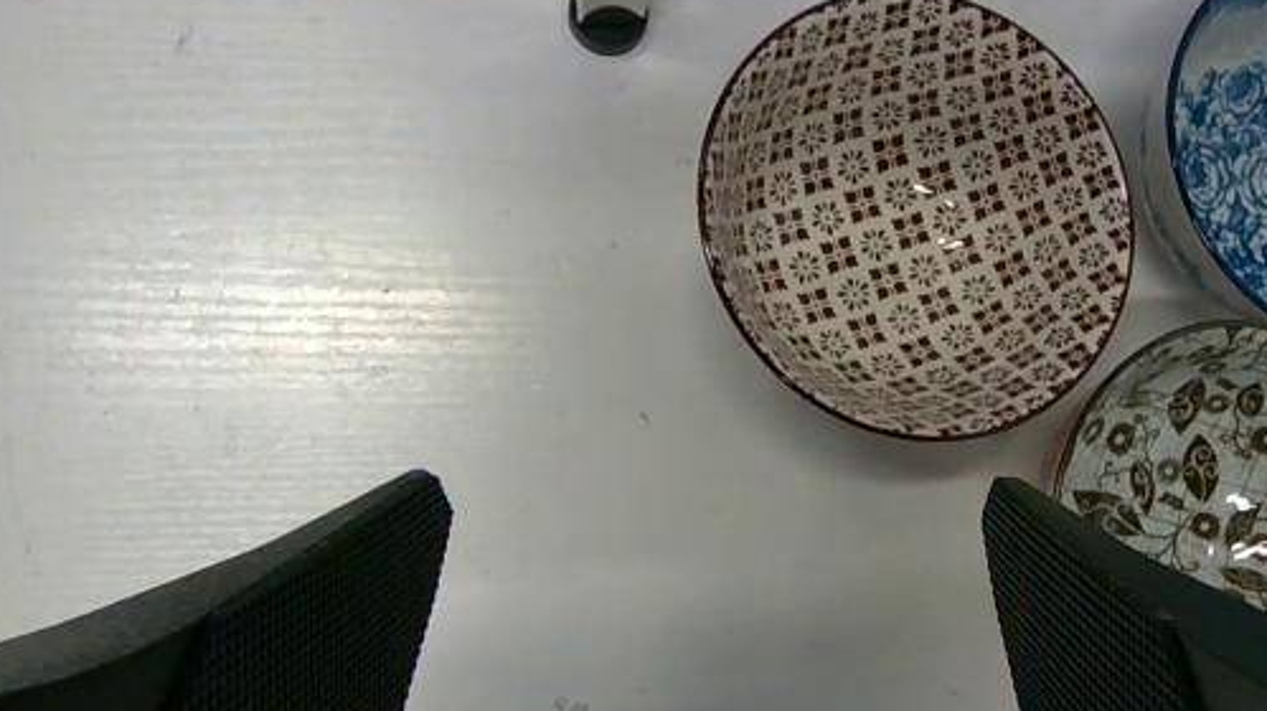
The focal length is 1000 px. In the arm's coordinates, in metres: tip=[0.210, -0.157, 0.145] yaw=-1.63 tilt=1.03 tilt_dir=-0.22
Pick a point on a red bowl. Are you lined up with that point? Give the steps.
Red bowl: pixel (920, 212)
Where the gripper would land if lowered vertically: (611, 497)
Gap right in the image ~ 0.087 m
Gap up in the image ~ 0.085 m
Image right, in the arm's axes = (cos(yaw), sin(yaw)) = (cos(-1.63), sin(-1.63)) = (-0.059, -0.998)
Image up, in the arm's axes = (-sin(yaw), cos(yaw)) = (0.998, -0.059)
Move = gap right * image right + gap up * image up = 0.087 * (-0.059, -0.998) + 0.085 * (0.998, -0.059) = (0.080, -0.092) m
Goal = tip + move = (0.210, -0.157) + (0.080, -0.092) = (0.290, -0.249) m
Length of the move = sqrt(0.080**2 + (-0.092)**2) = 0.122 m
Lined up (within 0.02 m)? 0.122 >= 0.02, so no
